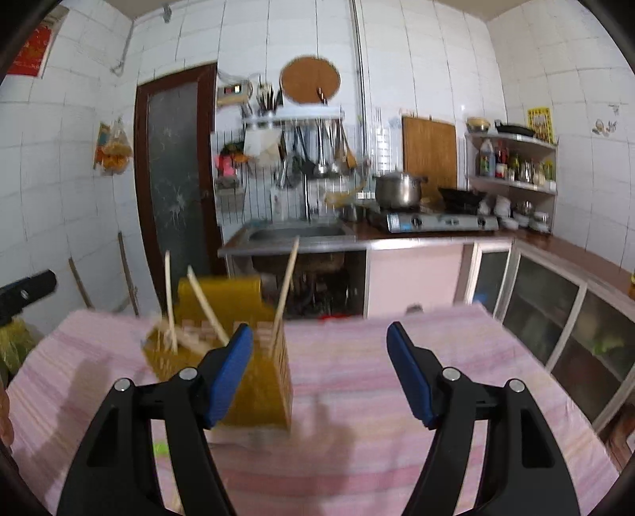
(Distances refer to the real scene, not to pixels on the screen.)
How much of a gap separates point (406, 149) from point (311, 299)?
112.1 centimetres

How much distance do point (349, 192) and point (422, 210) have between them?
46.7 centimetres

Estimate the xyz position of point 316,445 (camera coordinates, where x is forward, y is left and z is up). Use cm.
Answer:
(21.7, 0.2, -20.7)

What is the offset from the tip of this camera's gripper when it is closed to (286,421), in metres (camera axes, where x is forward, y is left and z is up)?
(0.103, 0.037, -0.145)

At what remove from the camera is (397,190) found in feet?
3.597

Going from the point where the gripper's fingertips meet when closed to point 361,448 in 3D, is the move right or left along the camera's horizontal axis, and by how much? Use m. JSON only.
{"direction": "right", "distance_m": 0.047}

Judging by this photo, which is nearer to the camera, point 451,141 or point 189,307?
point 189,307

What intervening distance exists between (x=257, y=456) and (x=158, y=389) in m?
0.216

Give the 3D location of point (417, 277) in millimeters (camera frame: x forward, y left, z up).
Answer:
(1120, -481, -79)

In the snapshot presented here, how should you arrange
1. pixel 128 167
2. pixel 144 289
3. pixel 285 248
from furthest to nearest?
pixel 144 289 → pixel 128 167 → pixel 285 248

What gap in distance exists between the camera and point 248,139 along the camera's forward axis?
3.824 feet

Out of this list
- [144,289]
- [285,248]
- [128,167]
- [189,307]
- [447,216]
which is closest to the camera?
[189,307]

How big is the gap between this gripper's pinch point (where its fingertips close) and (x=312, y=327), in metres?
0.312

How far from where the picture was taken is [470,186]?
1.483 m

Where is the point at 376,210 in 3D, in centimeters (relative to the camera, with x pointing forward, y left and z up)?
(119.9, -29.6, 25.5)

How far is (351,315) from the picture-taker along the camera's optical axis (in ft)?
4.223

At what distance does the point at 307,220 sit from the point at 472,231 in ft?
3.073

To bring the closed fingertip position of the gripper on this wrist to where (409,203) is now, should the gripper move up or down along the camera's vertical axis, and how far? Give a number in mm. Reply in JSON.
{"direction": "up", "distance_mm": 317}

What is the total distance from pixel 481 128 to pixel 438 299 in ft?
4.093

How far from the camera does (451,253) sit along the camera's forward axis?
1.110 meters

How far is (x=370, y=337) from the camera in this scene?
0.396 meters

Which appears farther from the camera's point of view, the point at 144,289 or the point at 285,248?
the point at 144,289

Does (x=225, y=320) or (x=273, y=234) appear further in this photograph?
(x=273, y=234)

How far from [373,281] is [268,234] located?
542mm

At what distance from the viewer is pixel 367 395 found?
0.927ft

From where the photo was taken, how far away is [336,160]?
1335 mm

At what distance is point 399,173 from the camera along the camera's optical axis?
1085 mm
